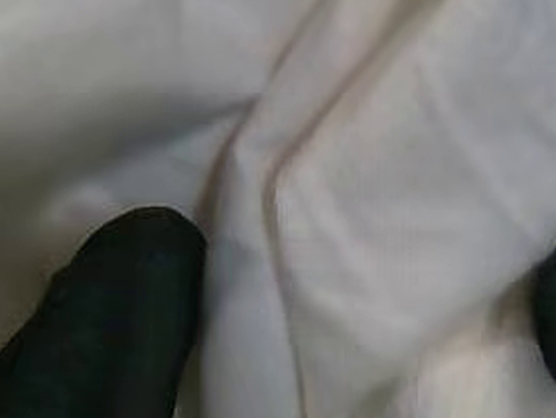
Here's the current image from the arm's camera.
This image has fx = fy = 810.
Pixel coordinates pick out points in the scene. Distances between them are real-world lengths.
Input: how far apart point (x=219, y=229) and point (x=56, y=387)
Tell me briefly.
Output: About 3.1 centimeters.
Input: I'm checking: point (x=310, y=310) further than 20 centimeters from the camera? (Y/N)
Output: N
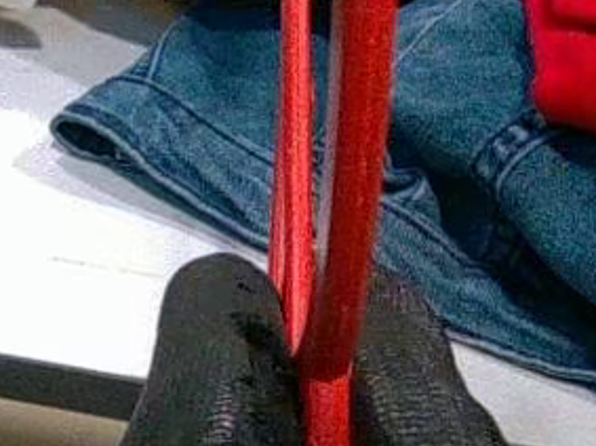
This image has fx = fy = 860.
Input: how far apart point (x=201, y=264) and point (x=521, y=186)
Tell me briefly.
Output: About 16.0 centimeters.
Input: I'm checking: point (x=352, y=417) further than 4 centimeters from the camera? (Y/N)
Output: Y
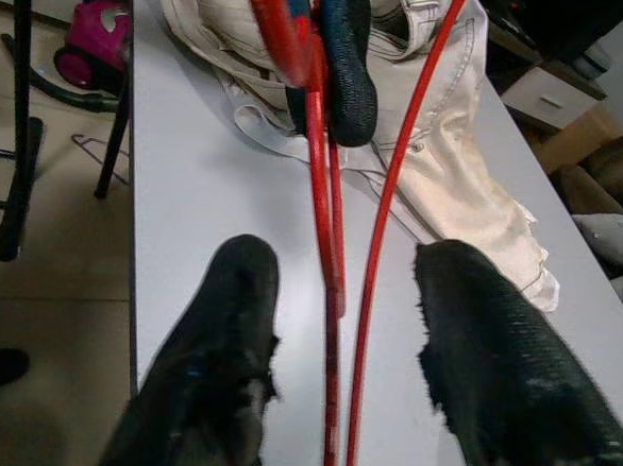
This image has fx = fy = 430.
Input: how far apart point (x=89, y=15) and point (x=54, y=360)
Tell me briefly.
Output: About 82.8 centimeters.
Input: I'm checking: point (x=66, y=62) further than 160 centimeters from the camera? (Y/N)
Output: N
